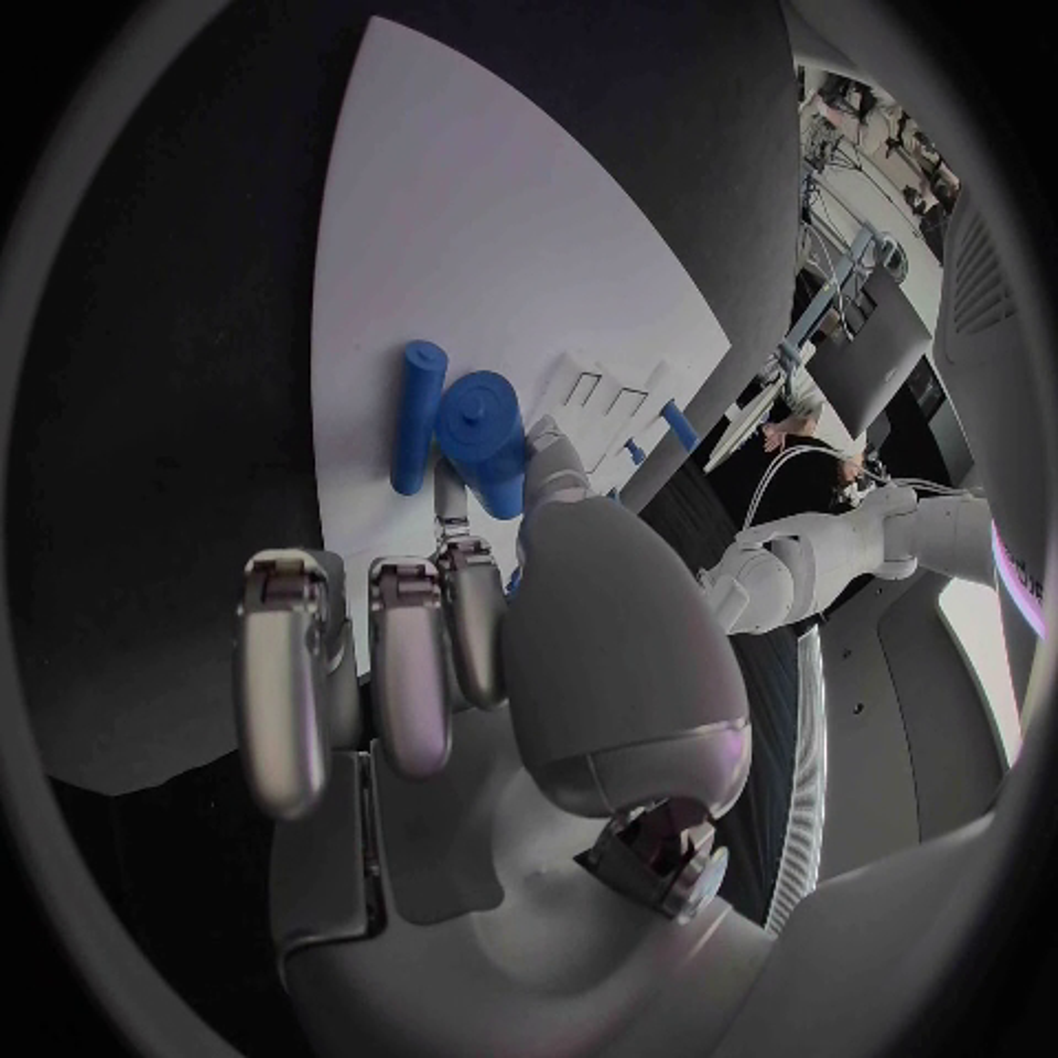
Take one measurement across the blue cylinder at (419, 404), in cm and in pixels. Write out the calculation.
Actual size: about 5.0 cm
Opposite edges: (409, 495), (427, 342)
Size in pixels = sqrt((427 - 409)^2 + (495 - 342)^2) = 154 px
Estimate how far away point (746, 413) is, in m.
1.248
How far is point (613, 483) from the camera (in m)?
0.352
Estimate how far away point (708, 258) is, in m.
0.139
